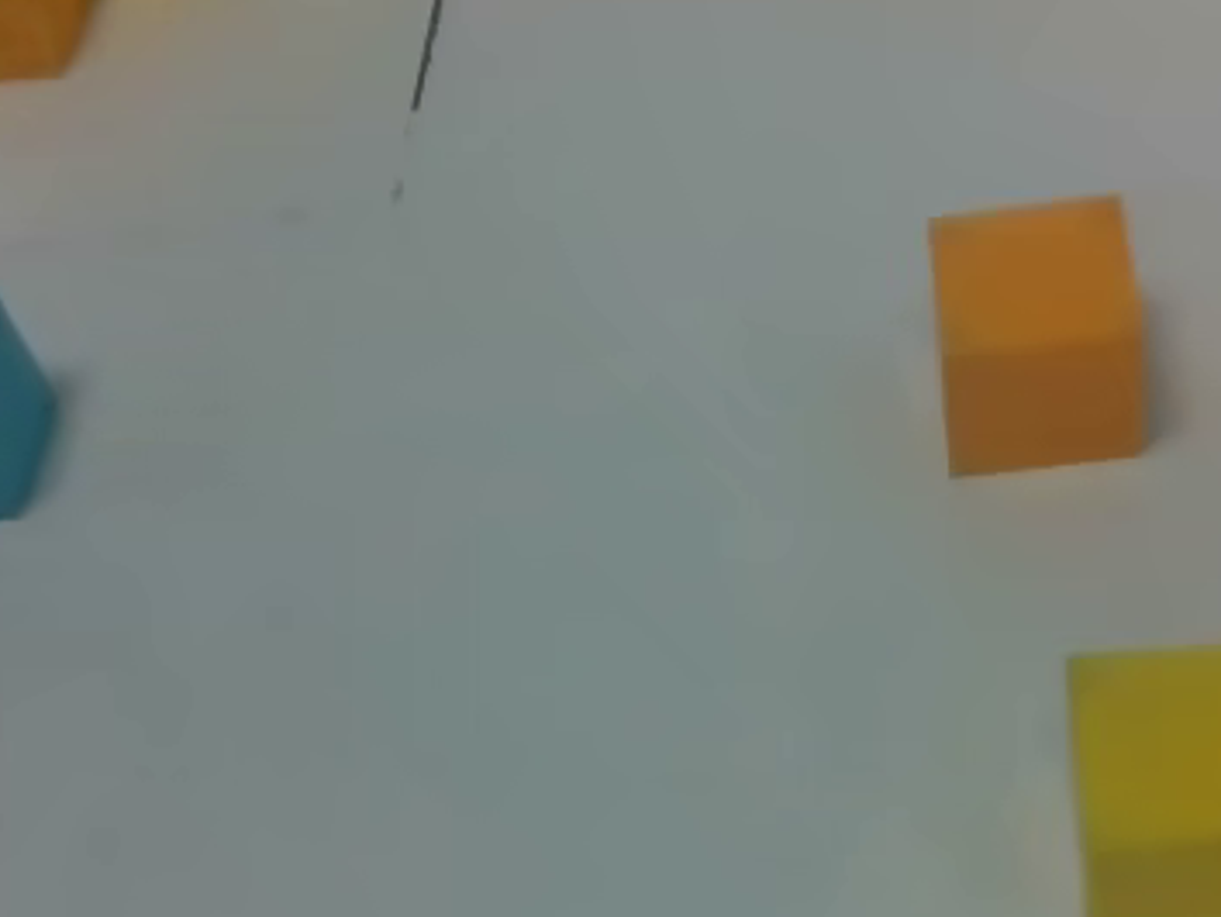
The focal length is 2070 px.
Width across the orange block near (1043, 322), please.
1.6 inches

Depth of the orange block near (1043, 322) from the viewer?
16.8 inches

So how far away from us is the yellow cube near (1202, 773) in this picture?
14.1 inches

